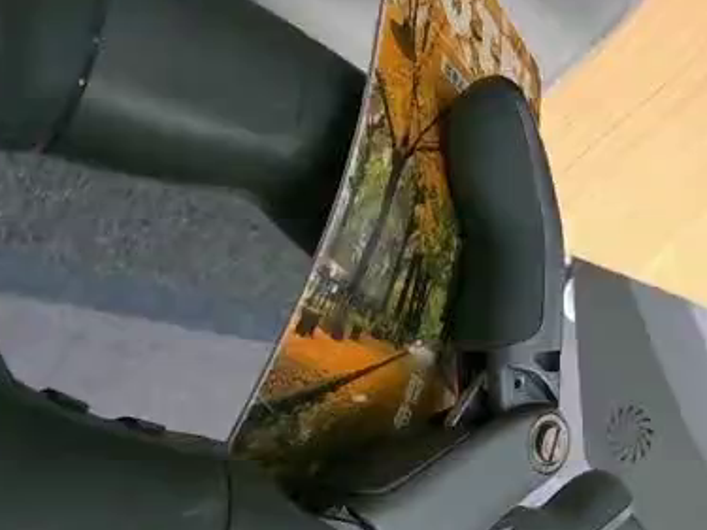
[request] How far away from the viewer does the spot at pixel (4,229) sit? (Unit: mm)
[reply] approximately 1268 mm
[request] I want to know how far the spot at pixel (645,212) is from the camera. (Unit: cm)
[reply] approximately 33.4 cm
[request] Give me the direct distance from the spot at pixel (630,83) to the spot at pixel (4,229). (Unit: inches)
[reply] approximately 45.5 in
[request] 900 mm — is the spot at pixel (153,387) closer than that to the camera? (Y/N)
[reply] N
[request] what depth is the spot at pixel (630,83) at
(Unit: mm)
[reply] approximately 272 mm
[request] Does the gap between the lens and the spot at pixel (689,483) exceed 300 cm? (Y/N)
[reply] N
